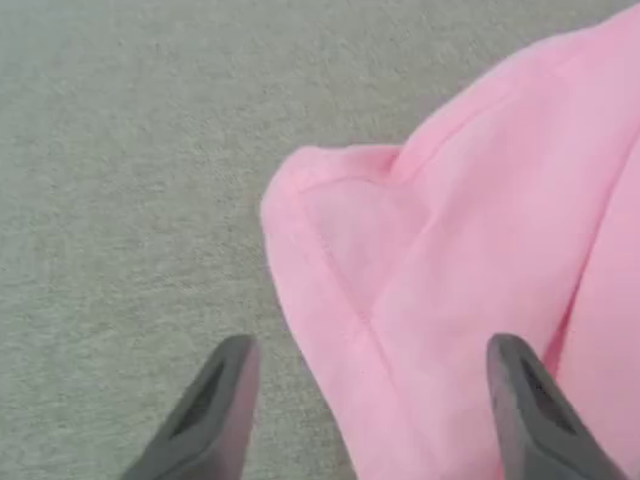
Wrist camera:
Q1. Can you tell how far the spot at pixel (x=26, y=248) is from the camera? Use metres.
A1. ~0.213 meters

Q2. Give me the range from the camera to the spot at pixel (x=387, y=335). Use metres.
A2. ~0.150 meters

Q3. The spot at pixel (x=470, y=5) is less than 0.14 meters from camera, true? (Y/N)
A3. N

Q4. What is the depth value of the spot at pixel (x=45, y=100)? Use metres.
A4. ~0.263 meters

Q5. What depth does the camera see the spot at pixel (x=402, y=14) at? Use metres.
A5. ~0.280 meters

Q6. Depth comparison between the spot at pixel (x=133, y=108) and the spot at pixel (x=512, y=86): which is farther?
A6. the spot at pixel (x=133, y=108)

